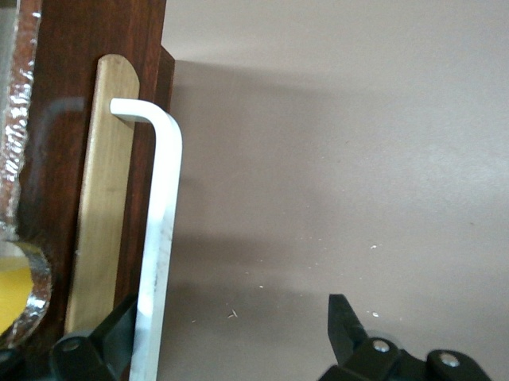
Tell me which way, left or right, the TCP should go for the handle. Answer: left
